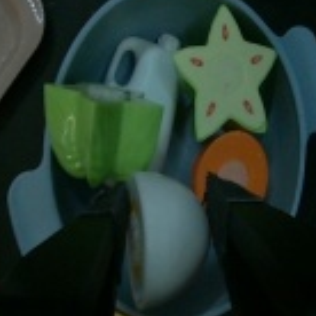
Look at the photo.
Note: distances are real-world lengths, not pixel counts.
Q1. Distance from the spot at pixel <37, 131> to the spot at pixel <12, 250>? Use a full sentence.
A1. From the spot at pixel <12, 250> to the spot at pixel <37, 131> it is 2.0 in.

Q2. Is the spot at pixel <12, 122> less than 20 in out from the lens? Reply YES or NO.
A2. YES.

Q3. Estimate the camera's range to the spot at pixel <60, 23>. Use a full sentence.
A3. The camera is separated from the spot at pixel <60, 23> by 8.0 in.

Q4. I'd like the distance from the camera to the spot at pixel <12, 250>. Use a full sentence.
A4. The spot at pixel <12, 250> sits 7.9 in from the camera.

